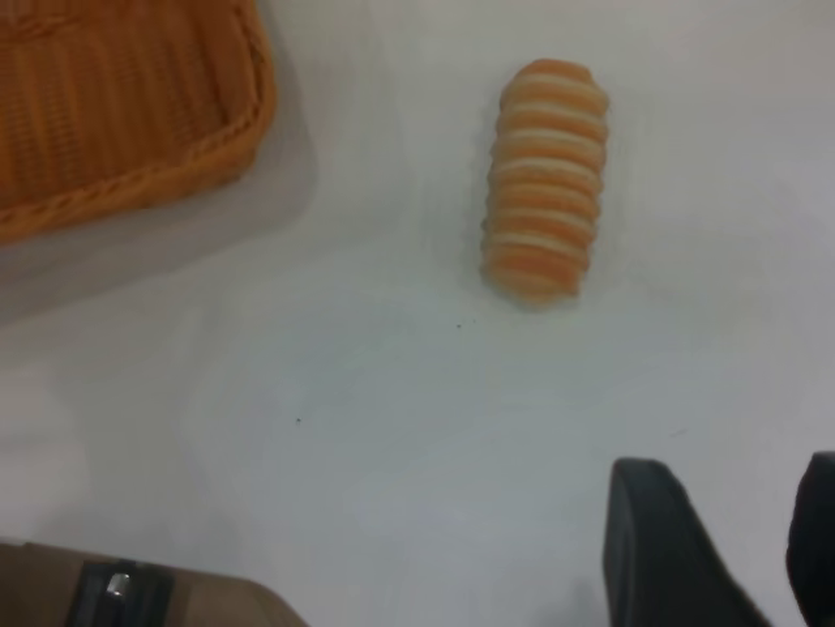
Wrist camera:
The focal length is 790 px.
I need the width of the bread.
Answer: approximately 63 mm
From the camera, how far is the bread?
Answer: approximately 428 mm
